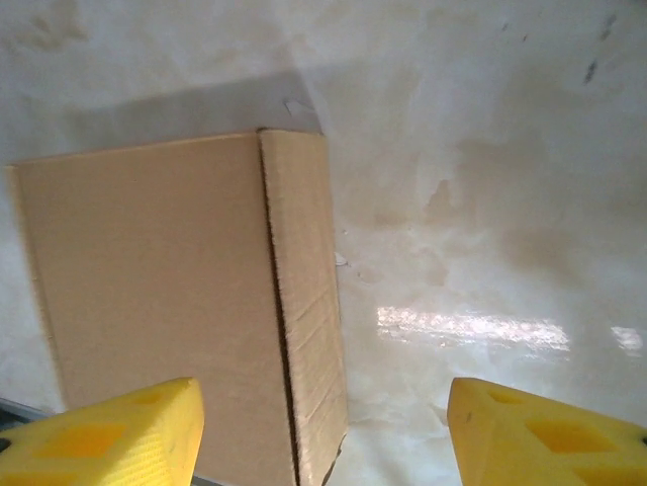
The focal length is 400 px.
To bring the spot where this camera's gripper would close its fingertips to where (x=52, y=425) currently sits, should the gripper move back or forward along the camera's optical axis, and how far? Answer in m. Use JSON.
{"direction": "back", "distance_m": 0.025}

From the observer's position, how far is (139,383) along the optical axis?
189 millimetres

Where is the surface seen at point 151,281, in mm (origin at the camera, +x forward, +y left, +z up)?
(170, 74, -15)

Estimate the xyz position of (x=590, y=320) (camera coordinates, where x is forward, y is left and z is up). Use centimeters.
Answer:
(15.2, -10.3, -2.8)

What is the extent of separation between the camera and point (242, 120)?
193 millimetres

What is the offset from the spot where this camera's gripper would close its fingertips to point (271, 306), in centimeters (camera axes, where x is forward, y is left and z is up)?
(5.4, 2.0, 1.4)

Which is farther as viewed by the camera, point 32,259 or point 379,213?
point 32,259

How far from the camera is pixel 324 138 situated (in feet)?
0.577

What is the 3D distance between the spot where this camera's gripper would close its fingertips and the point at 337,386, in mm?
103

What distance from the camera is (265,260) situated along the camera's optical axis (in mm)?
144

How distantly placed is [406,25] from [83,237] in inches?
6.60

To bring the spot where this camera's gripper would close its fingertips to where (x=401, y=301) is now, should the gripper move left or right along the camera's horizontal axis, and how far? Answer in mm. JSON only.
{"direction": "right", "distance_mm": 35}

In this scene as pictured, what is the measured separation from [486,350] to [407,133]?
9.8cm

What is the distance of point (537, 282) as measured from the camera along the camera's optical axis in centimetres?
15.6

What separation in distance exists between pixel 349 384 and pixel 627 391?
0.383 feet

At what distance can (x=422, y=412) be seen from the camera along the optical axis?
0.622 feet

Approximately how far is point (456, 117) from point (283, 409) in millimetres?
133

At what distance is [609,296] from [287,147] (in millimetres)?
132

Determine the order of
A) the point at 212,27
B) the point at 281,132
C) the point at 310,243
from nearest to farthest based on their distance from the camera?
the point at 281,132
the point at 310,243
the point at 212,27

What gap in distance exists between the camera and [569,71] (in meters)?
0.137

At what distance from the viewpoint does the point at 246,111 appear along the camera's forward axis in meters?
0.191

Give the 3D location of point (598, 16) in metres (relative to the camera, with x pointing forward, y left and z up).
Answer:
(0.131, -0.091, 0.076)

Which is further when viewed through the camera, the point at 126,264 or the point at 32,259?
the point at 32,259

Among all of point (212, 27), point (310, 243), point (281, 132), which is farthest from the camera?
point (212, 27)

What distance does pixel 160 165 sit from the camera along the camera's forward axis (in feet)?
0.505

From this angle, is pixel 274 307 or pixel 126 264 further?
pixel 126 264

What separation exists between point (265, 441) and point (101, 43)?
8.79 inches
